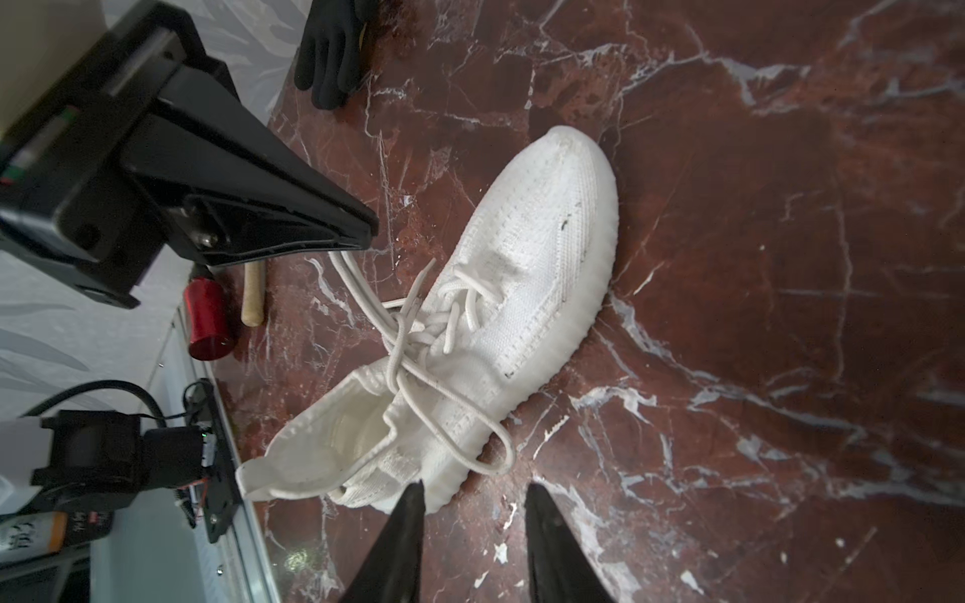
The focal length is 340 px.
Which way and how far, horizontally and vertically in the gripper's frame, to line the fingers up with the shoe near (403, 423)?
left by 3.1 centimeters / down by 3.7 centimeters

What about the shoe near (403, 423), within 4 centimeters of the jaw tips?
nope

